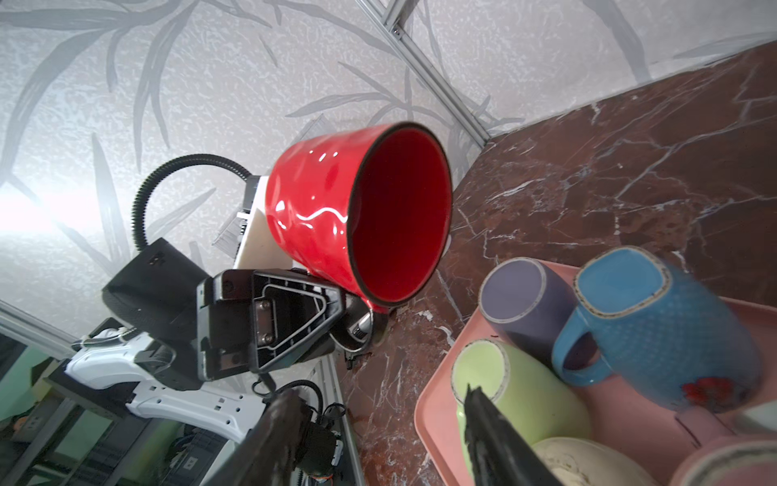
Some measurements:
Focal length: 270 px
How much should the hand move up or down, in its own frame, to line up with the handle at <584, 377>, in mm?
The gripper's vertical error to the handle at <584, 377>, expressed in its own frame, is 120 millimetres down.
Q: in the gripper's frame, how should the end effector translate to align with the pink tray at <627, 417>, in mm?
205 millimetres to the right and 130 millimetres down should do it.
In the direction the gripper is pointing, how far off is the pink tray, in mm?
Something like 76 millimetres.
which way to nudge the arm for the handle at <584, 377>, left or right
My answer: right.
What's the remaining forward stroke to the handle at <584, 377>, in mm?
About 104 millimetres, forward only.
